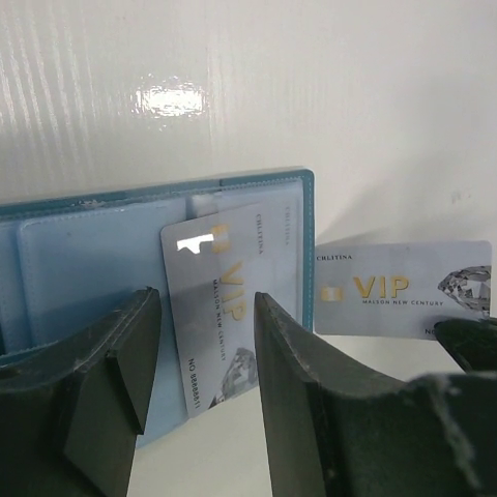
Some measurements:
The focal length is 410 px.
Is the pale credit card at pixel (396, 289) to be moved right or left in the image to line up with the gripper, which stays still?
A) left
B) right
A)
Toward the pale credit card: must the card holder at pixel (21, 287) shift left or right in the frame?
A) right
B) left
A)
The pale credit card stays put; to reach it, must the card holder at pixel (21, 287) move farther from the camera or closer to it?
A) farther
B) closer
A)
